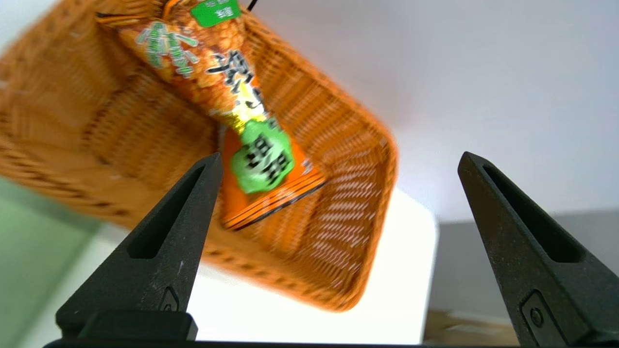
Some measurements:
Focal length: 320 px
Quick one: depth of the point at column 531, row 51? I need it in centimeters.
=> 24.4
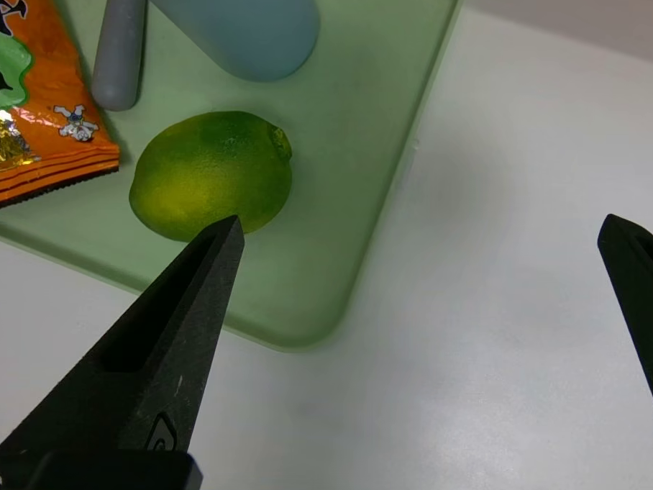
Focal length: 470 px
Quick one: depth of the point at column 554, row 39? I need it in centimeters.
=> 26.2
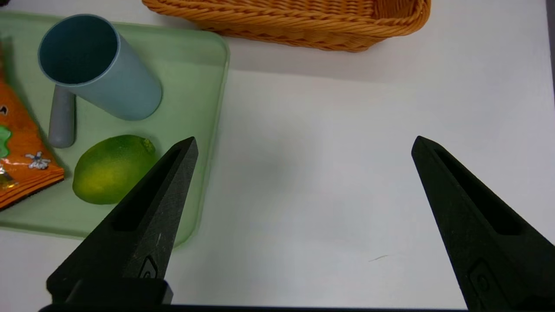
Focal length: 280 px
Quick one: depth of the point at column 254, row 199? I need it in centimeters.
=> 32.0
